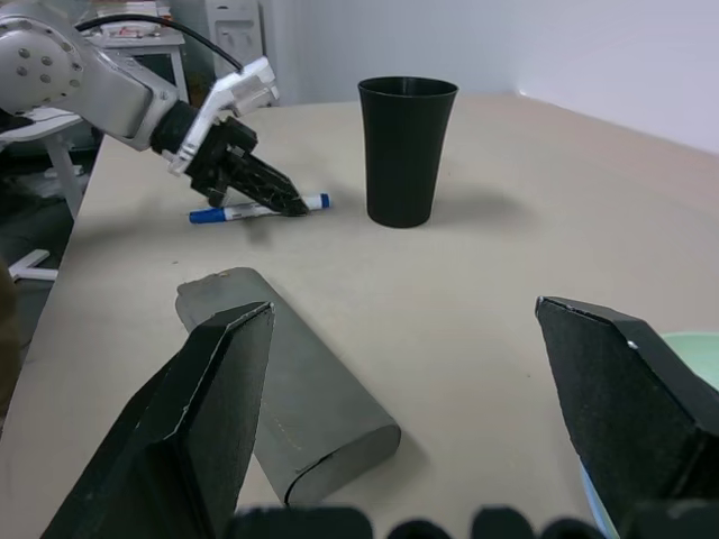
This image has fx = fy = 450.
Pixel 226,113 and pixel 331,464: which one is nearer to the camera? pixel 331,464
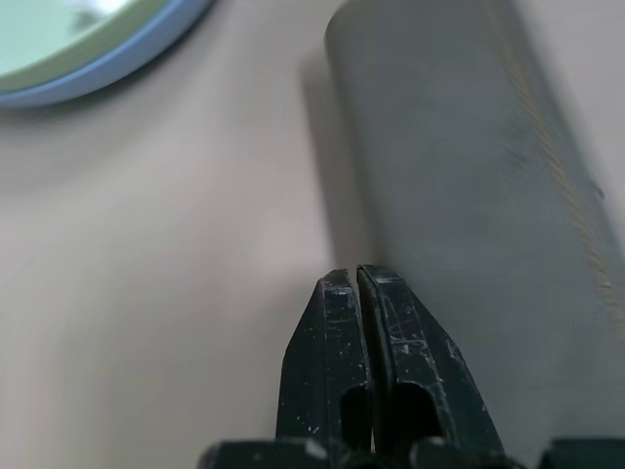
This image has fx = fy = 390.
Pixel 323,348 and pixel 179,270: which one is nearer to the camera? pixel 323,348
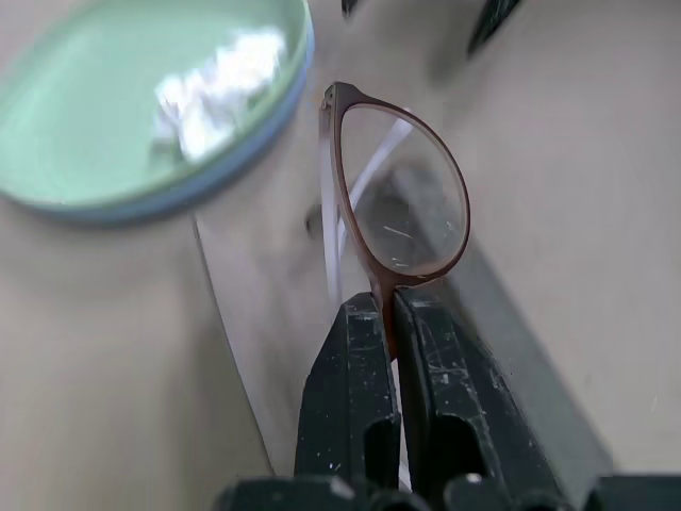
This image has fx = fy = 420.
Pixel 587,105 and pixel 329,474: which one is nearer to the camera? pixel 329,474
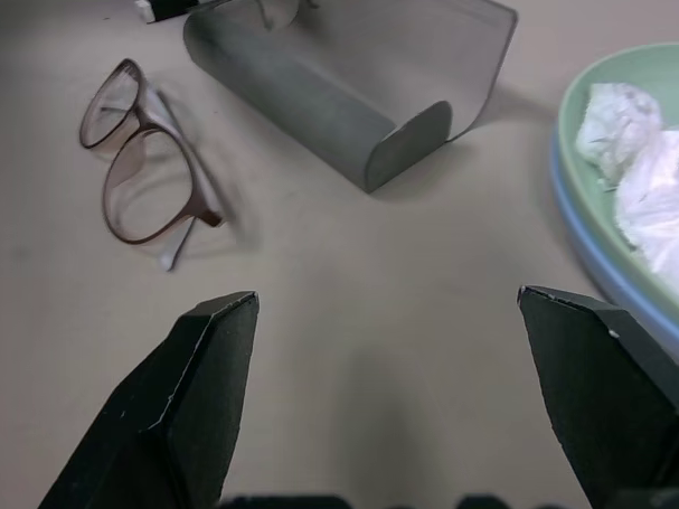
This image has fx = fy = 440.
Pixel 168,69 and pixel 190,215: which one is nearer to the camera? pixel 190,215
